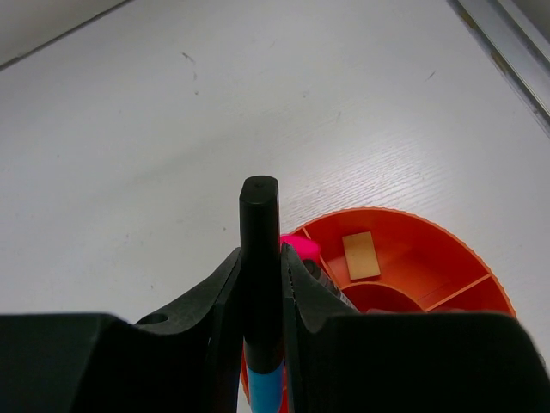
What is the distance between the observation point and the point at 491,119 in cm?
29.1

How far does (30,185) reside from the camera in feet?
1.236

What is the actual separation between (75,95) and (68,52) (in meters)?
0.067

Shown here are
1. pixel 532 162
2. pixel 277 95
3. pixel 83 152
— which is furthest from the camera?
pixel 83 152

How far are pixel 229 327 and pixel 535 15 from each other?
16.00 inches

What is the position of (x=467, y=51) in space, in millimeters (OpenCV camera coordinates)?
(177, -146, 311)

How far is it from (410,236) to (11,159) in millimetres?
439

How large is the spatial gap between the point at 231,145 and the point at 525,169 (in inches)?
10.14

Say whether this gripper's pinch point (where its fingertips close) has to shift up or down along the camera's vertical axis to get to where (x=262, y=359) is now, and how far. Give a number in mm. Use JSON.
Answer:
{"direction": "down", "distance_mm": 39}

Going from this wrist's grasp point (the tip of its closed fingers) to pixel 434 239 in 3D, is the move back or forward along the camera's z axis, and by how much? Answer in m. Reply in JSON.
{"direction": "forward", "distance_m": 0.053}

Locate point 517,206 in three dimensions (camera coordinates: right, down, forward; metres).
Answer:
(0.193, -0.002, 0.269)

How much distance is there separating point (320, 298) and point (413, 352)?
0.057 m

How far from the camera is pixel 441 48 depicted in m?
0.317

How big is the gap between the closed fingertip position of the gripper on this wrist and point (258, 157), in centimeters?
19.1

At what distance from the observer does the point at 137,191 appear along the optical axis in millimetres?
346

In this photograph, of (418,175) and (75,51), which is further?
(75,51)

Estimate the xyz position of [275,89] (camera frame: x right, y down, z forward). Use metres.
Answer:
(-0.001, -0.120, 0.343)

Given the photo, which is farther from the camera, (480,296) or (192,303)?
(480,296)

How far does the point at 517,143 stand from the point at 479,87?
6.0 centimetres

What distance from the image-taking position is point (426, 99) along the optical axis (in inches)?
12.10

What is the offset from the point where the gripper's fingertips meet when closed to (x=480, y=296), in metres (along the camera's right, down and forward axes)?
(0.117, 0.029, 0.034)

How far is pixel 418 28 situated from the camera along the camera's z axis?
0.327m

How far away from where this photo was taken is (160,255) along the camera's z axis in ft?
1.057

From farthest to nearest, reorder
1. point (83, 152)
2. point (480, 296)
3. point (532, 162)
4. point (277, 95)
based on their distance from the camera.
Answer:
point (83, 152) > point (277, 95) > point (532, 162) > point (480, 296)

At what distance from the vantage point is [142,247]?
329 mm

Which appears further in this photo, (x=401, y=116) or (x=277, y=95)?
(x=277, y=95)

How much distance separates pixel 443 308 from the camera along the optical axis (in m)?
0.184
